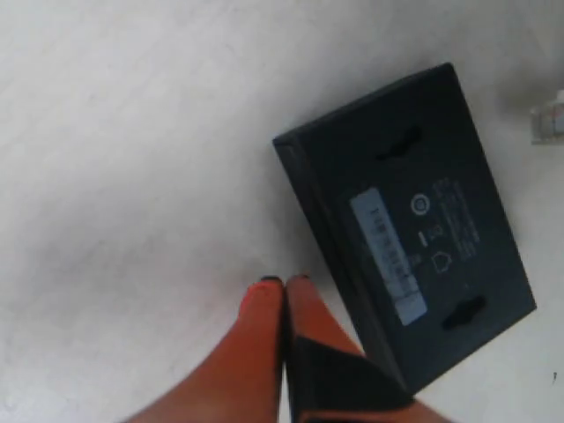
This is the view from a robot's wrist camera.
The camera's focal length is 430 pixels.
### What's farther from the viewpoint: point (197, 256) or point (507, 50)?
Point (507, 50) is farther.

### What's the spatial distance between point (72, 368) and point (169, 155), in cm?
Estimated: 6.4 centimetres.

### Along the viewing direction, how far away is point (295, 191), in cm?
Roughly 13.5 centimetres.

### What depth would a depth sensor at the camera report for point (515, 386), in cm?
Roughly 16.8 centimetres from the viewpoint.

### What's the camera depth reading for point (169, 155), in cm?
Approximately 12.5 centimetres.

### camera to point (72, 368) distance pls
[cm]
I'd estimate 12.0 centimetres.

